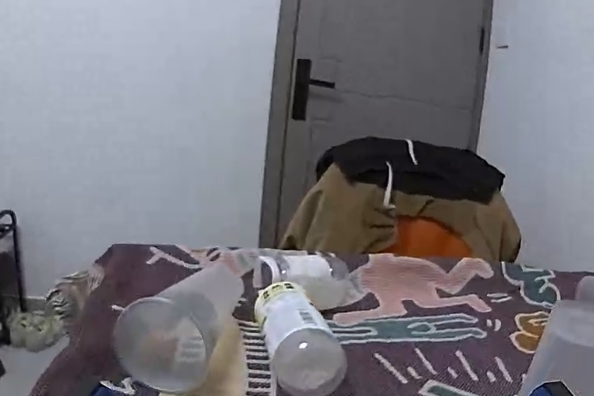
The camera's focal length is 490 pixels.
**Question:** To reach the frosted translucent plastic cup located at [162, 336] from the image centre, should the gripper move away from or towards the image's right edge?
**Answer:** away from

**Question:** If the robot turns its camera a little to the left, does the frosted translucent plastic cup move toward the middle of the view?
**Answer:** yes

